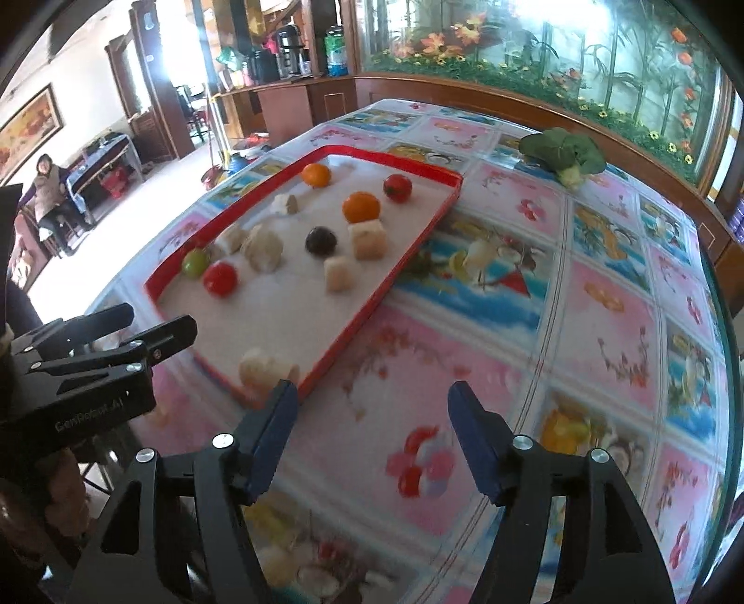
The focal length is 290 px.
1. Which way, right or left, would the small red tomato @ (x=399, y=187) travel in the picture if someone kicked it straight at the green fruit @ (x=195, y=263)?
Left
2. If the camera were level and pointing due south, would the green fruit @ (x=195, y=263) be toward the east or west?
East
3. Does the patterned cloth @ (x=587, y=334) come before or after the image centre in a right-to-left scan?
Before
